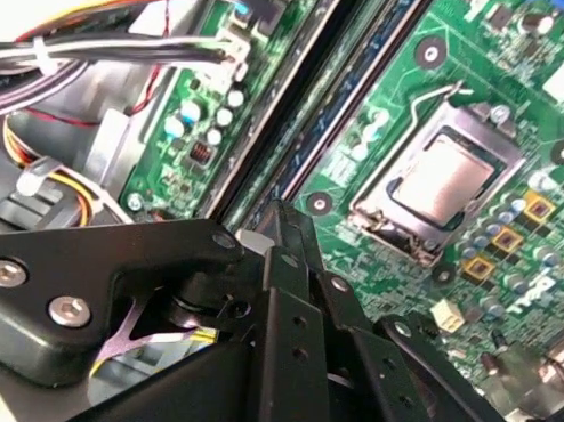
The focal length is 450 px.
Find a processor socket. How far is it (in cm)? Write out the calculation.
Position in the image: (429, 187)
Endpoints: (381, 240), (488, 123)
Apparent size = √((488 − 381)² + (240 − 123)²) = 159 px
Real size ≈ 6.6 cm
Depth = focal length × real size / apparent size = 450 × 6.6 / 159 = 18.7 cm
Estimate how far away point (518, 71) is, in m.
0.173
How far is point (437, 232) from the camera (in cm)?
20.7
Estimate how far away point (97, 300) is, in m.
0.080
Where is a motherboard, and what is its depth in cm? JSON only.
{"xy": [452, 167], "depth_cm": 19.0}
